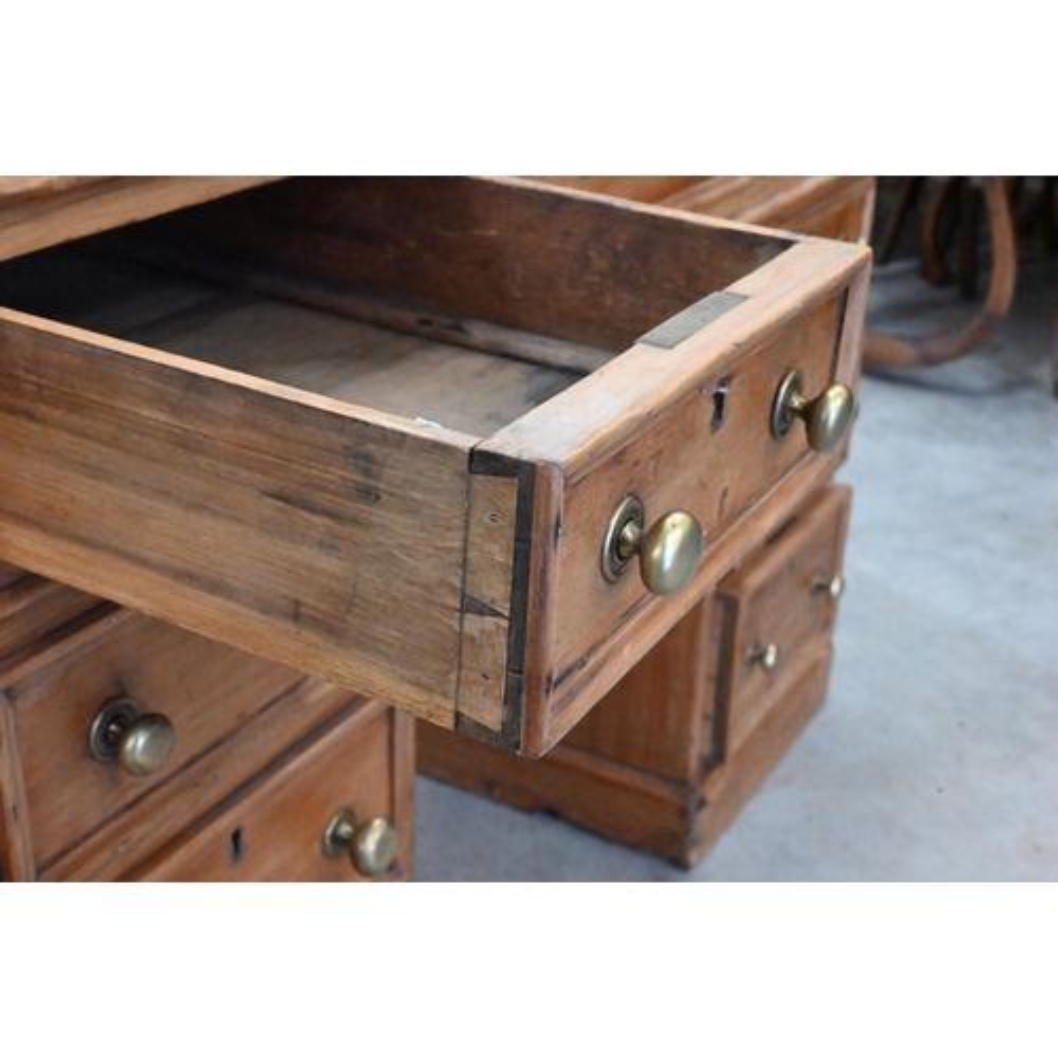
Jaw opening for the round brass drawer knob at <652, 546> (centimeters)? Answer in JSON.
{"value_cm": 4.0}

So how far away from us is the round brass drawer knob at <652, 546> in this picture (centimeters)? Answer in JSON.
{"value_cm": 115.2}

